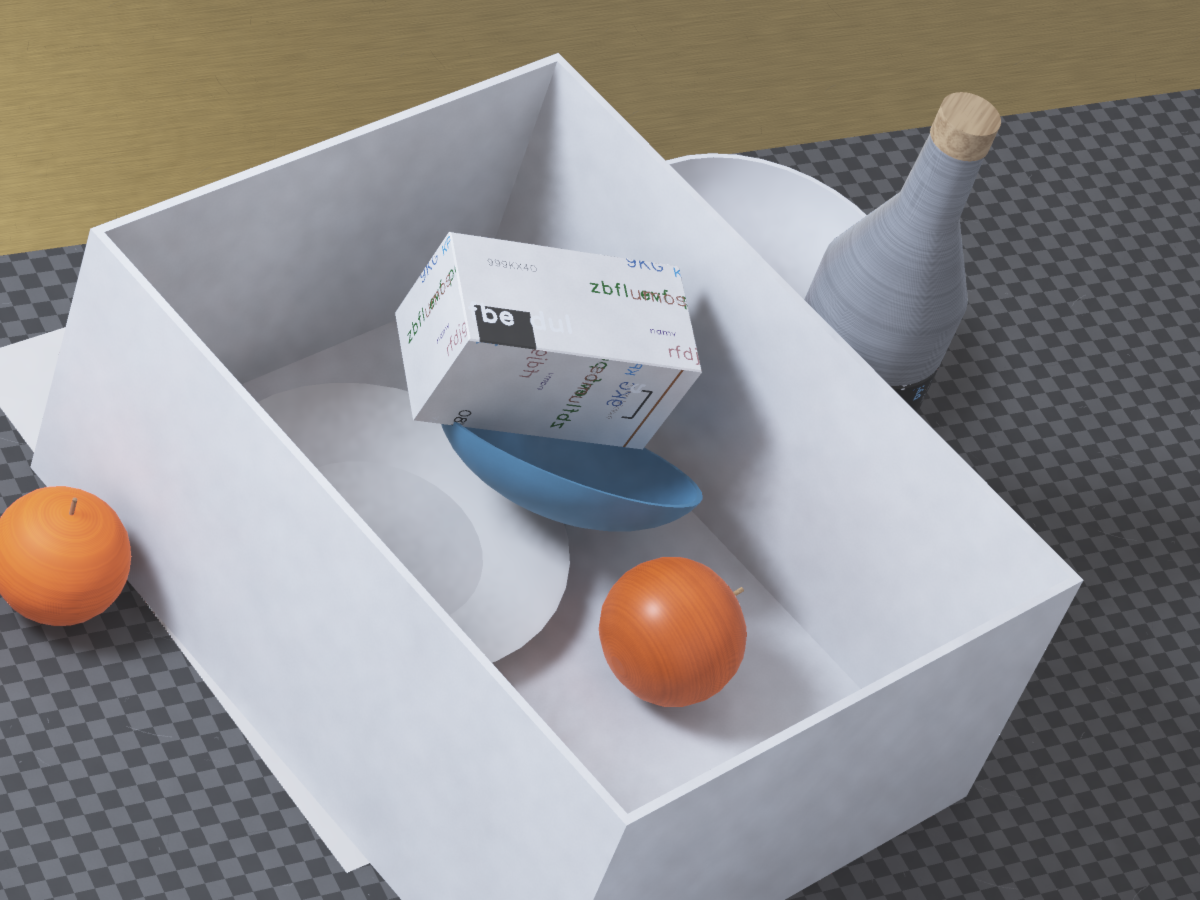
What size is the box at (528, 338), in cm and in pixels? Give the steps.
True size ≈ 15.2 cm
Edges: (397, 321), (698, 360)
Apparent size = √((698 − 397)² + (360 − 321)²) = 304 px
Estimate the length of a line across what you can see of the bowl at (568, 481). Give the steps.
True size ≈ 12.4 cm
Edges: (469, 468), (701, 499)
Apparent size = √((701 − 469)² + (499 − 468)²) = 234 px
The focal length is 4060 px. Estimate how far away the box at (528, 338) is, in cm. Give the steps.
Distance = focal length × true size ÷ apparent size = 4060 × 15.2 ÷ 304 = 203.0 cm
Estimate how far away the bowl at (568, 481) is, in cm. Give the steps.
Distance = focal length × true size ÷ apparent size = 4060 × 12.4 ÷ 234 = 215.1 cm
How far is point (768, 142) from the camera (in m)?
3.696
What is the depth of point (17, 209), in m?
3.378
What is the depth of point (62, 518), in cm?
193.5
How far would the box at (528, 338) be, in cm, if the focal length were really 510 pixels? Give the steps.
Distance = focal length × true size ÷ apparent size = 510 × 15.2 ÷ 304 = 25.5 cm
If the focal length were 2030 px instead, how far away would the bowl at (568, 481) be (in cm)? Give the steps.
Distance = focal length × true size ÷ apparent size = 2030 × 12.4 ÷ 234 = 107.6 cm
